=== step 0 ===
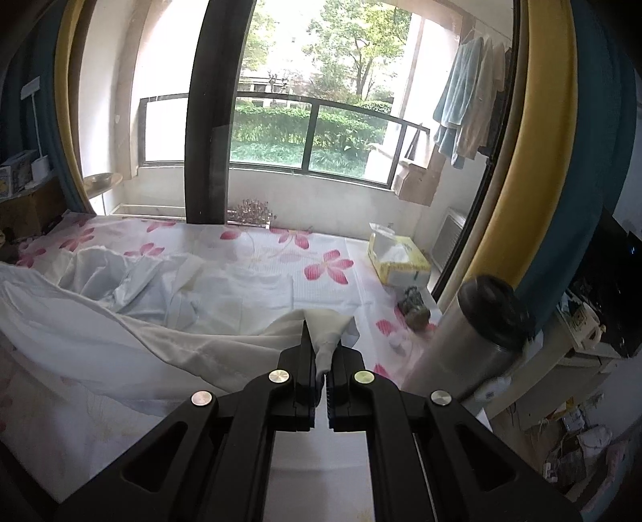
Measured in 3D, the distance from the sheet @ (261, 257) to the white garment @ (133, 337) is 27.6 centimetres.
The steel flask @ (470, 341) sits 15.4 centimetres from the camera.
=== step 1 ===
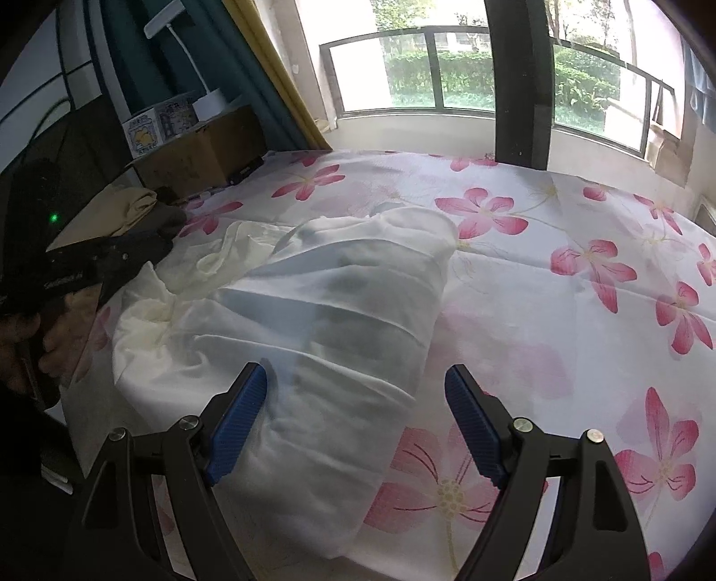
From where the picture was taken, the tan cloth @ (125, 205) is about 31.3 centimetres away.
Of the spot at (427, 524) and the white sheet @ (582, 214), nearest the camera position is the spot at (427, 524).
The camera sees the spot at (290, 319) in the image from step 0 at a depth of 17.4 centimetres.
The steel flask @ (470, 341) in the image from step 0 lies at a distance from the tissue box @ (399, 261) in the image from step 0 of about 26.3 centimetres.
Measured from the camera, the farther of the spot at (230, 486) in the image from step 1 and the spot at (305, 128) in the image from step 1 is the spot at (305, 128) in the image from step 1.
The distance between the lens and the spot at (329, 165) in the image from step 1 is 40.4 centimetres.
